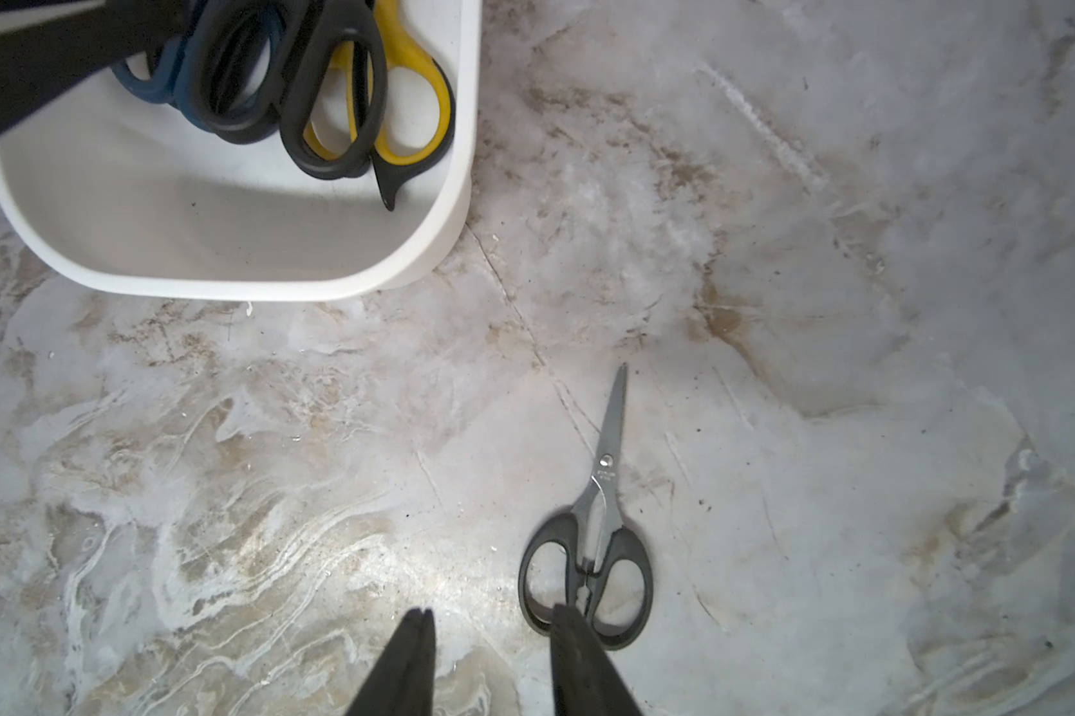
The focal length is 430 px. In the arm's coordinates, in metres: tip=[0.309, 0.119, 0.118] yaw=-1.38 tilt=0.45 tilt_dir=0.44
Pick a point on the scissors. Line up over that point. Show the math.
Scissors: at (587, 572)
Going straight down, the gripper lands at: (524, 494)
Gap right in the picture ≈ 0.029 m
Gap up in the picture ≈ -0.031 m
Picture right, in the arm's axes = (cos(yaw), sin(yaw)) = (cos(-1.38), sin(-1.38)) = (0.190, -0.982)
Picture up, in the arm's axes = (-sin(yaw), cos(yaw)) = (0.982, 0.190)
Move = gap right * picture right + gap up * picture up = 0.029 * (0.190, -0.982) + (-0.031) * (0.982, 0.190) = (-0.025, -0.034) m
Goal = tip + move = (0.309, 0.119) + (-0.025, -0.034) = (0.284, 0.085) m
Distance to move = sqrt((-0.025)^2 + (-0.034)^2) = 0.042 m
Already lined up (within 0.02 m)? 0.042 >= 0.02, so no
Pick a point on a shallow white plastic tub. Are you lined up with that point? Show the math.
Shallow white plastic tub: at (209, 242)
Going straight down, the gripper lands at: (524, 494)
Gap right in the picture ≈ -0.152 m
Gap up in the picture ≈ 0.110 m
Picture right, in the arm's axes = (cos(yaw), sin(yaw)) = (cos(-1.38), sin(-1.38)) = (0.190, -0.982)
Picture up, in the arm's axes = (-sin(yaw), cos(yaw)) = (0.982, 0.190)
Move = gap right * picture right + gap up * picture up = -0.152 * (0.190, -0.982) + 0.110 * (0.982, 0.190) = (0.079, 0.170) m
Goal = tip + move = (0.309, 0.119) + (0.079, 0.170) = (0.388, 0.289) m
Distance to move = sqrt(0.079^2 + 0.170^2) = 0.187 m
Lined up (within 0.02 m)? 0.187 >= 0.02, so no
